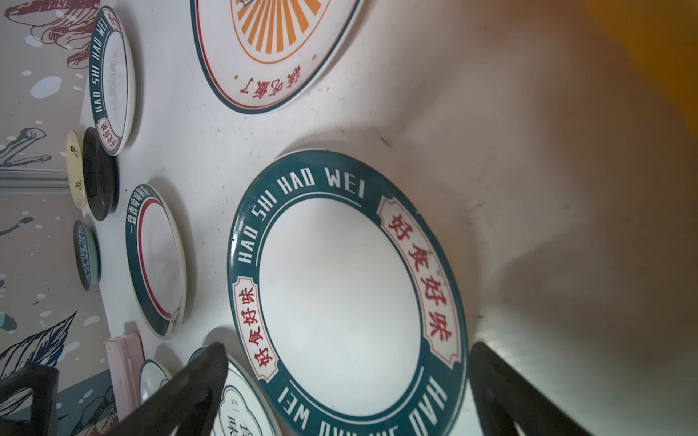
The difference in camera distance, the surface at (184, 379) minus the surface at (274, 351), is -12.4 centimetres.
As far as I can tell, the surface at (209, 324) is 26.9 centimetres from the camera.
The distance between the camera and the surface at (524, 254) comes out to 10.4 centimetres.
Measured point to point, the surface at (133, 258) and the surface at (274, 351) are 29.9 centimetres apart.
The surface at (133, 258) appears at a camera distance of 35.3 centimetres.
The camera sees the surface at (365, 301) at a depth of 15.2 centimetres.
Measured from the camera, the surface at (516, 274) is 10.6 centimetres away.
